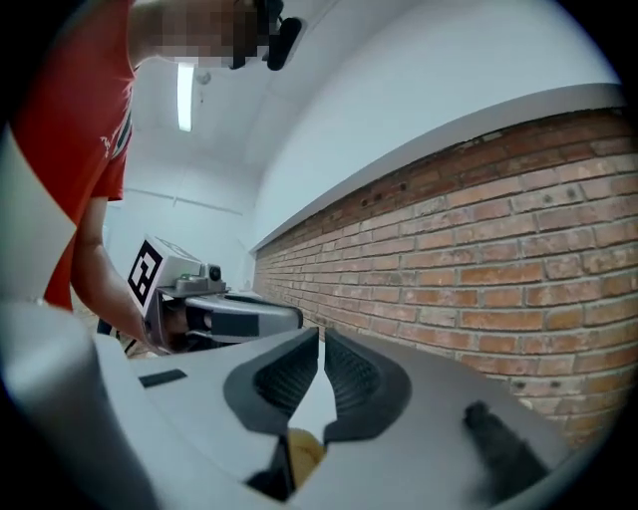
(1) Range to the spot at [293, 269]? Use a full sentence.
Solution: Along the camera's viewing axis, the spot at [293, 269] is 121.6 cm out.
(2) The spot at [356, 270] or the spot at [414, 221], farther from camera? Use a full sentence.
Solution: From the camera's viewpoint, the farther of the spot at [356, 270] and the spot at [414, 221] is the spot at [356, 270].
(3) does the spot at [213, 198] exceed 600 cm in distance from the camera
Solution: no
